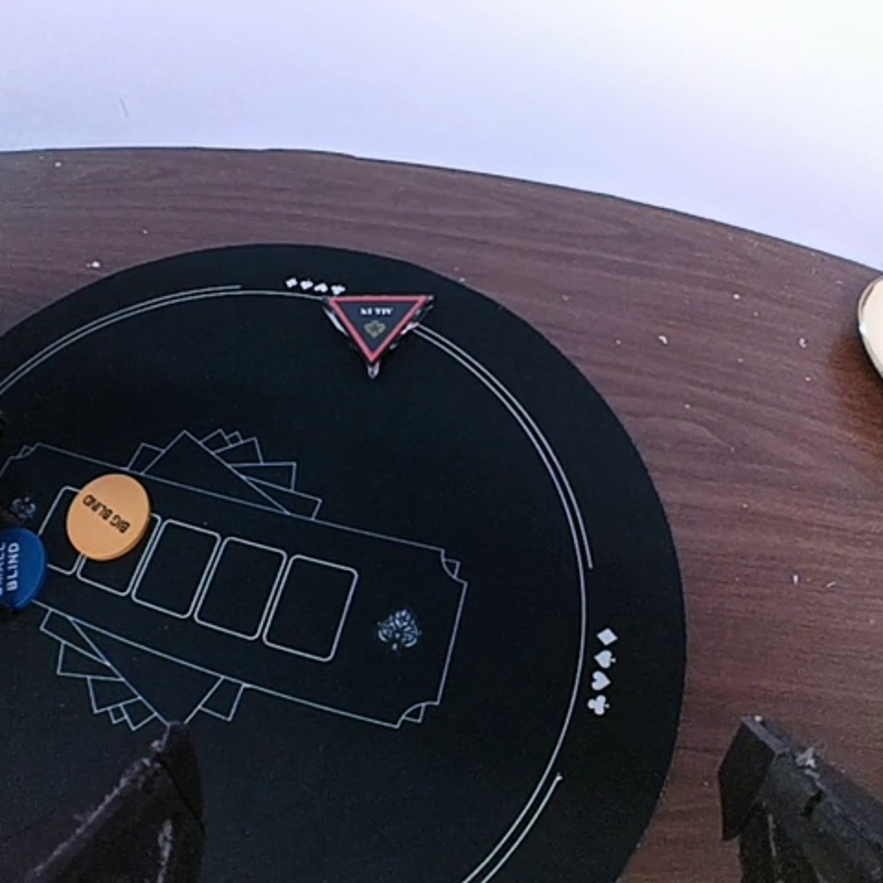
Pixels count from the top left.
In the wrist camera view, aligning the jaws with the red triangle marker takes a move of 5.3 centimeters left and 0.5 centimeters up.
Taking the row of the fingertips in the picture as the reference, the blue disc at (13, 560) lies above it.
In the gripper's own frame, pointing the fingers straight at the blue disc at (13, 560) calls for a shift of 23.6 centimeters left and 7.9 centimeters down.
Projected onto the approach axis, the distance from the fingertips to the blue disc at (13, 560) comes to 15.5 centimeters.
